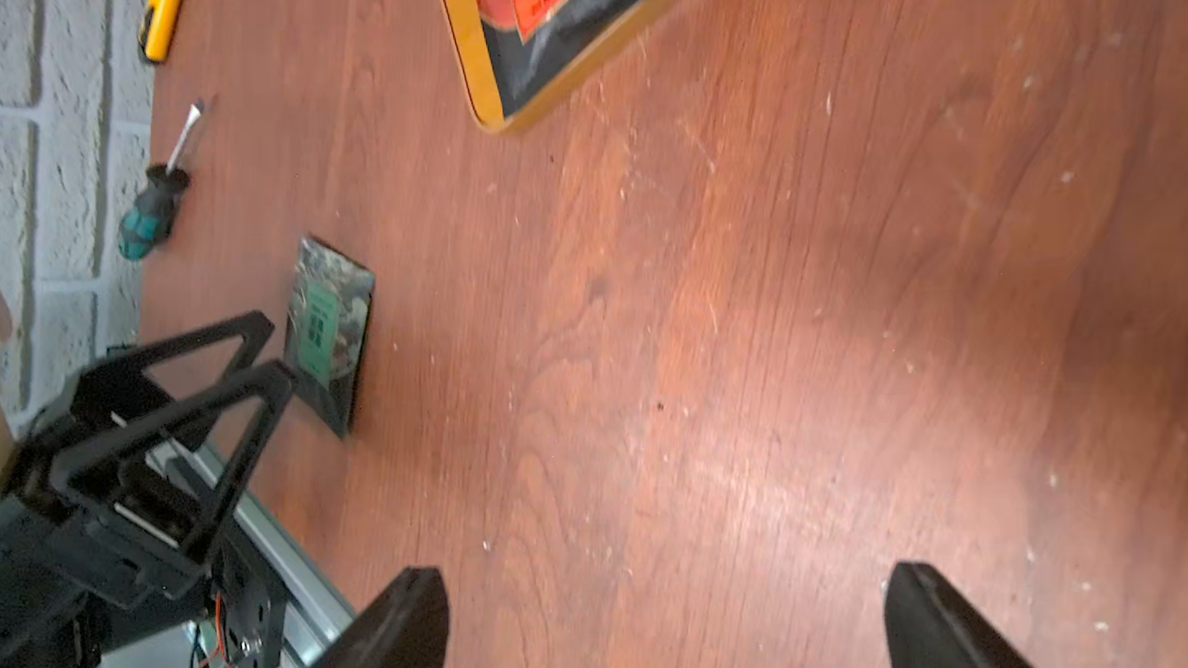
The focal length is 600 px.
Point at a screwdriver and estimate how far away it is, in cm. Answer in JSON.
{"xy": [144, 226], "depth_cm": 48.6}
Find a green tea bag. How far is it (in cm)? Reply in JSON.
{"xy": [334, 286], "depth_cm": 32.7}
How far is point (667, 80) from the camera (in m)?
0.203
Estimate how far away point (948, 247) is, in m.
0.154
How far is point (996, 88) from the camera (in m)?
0.147
